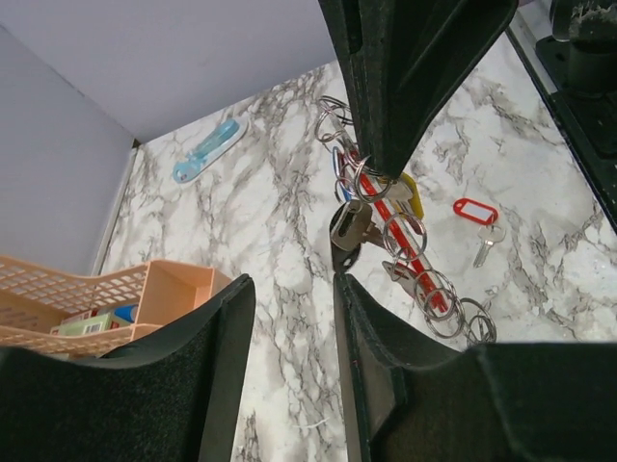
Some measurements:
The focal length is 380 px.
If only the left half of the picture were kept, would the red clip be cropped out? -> yes
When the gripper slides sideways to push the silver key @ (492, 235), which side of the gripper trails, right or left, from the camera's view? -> left
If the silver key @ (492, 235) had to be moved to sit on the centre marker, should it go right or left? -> left
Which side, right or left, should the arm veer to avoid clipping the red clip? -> left
